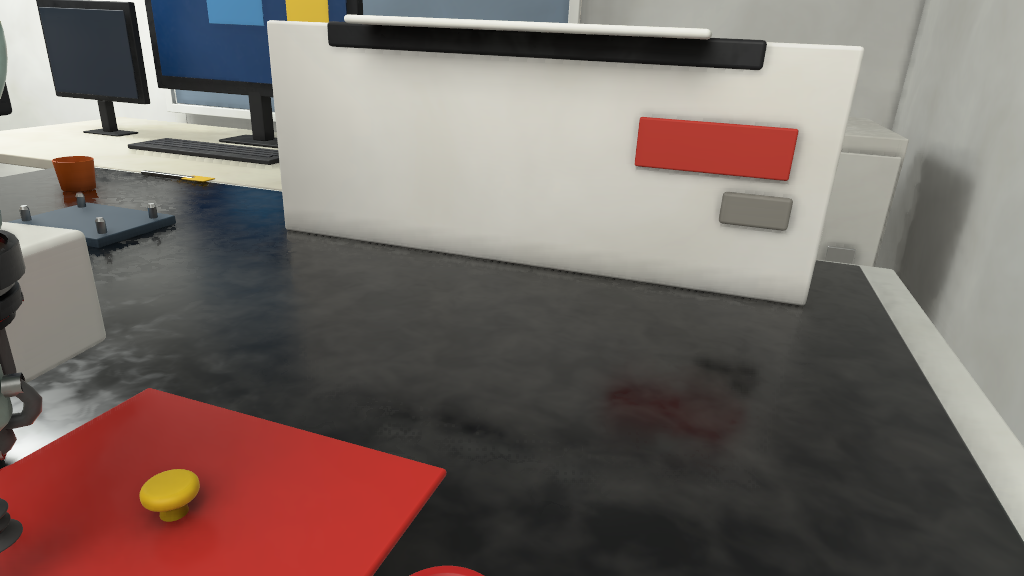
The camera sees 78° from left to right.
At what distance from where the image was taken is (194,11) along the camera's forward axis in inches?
92.92

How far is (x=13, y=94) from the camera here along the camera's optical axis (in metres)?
4.240

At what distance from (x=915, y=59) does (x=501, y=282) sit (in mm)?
2584

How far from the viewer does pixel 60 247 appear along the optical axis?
44.0cm

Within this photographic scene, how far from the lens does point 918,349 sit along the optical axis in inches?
29.59

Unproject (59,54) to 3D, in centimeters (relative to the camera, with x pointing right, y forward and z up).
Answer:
(-175.6, 246.2, 90.6)

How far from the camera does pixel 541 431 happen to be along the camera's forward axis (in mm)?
518

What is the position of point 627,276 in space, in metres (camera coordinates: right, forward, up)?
(0.154, 0.848, 0.015)

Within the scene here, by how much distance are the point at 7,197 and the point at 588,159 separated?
1.020 metres

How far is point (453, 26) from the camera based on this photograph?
29.44 inches

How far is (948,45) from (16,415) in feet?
9.077

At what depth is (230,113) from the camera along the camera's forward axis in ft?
11.904

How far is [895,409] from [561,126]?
484 millimetres

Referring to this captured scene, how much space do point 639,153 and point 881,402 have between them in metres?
0.382

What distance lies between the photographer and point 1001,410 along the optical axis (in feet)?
4.838

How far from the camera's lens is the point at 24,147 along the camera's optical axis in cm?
221.4

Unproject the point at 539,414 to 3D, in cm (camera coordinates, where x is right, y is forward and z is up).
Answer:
(2.3, 54.1, -10.8)

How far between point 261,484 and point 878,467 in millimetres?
447

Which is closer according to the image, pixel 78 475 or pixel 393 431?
pixel 78 475

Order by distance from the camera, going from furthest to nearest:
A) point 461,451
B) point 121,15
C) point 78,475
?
point 121,15 > point 461,451 > point 78,475

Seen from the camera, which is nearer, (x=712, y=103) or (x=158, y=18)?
(x=712, y=103)

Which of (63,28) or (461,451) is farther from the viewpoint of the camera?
(63,28)

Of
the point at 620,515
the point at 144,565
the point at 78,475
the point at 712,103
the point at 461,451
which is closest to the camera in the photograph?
the point at 144,565
